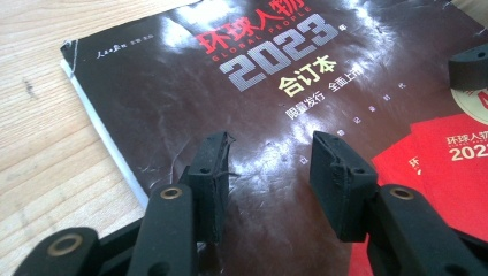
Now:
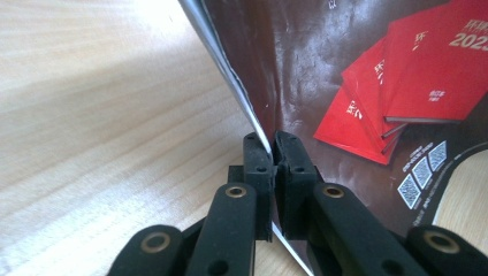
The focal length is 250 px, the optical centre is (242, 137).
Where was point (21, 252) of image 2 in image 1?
[72, 189]
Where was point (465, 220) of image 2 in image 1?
out of view
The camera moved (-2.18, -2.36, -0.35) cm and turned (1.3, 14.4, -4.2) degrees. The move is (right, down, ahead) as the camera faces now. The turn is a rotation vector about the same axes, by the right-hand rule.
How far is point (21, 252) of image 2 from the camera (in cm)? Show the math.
Same point in image 1: (72, 189)
Lens distortion: small
With the camera's turn undone = (72, 189) rotated by (-1.3, -14.4, 4.2) degrees = (-48, 190)
Parallax in x = -48 − 21 = -69 px
Pixels from centre = -48 − 242 = -290 px
Depth = (focal length × move right − pixels from centre × move ahead) / parallax = (250 × (-2.18) − (-290) × (-0.35)) / (-69) = (-545 − 101.5) / (-69) = -646.5 / (-69) = 9.4 cm
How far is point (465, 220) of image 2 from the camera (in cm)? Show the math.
Same point in image 1: out of view, so can't triangulate
Estimated depth ≈ 17.0 cm
